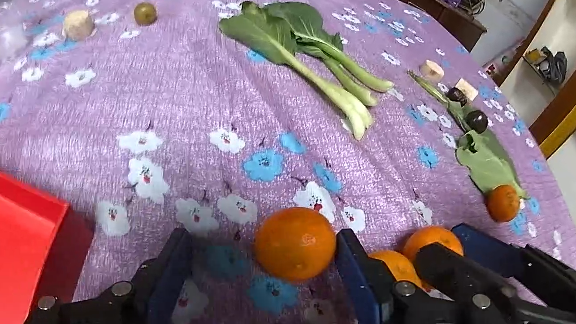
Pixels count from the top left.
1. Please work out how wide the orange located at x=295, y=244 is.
~3.4 centimeters.
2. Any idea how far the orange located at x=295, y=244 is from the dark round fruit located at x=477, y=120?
~26.3 centimeters.
